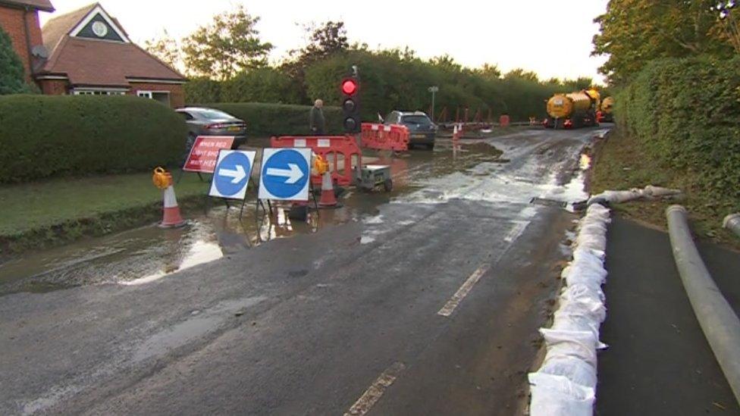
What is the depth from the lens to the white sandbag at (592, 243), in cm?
653.1
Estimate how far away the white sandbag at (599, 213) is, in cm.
821.9
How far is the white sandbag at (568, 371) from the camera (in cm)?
325.7
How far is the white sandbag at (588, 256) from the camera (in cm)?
585.2
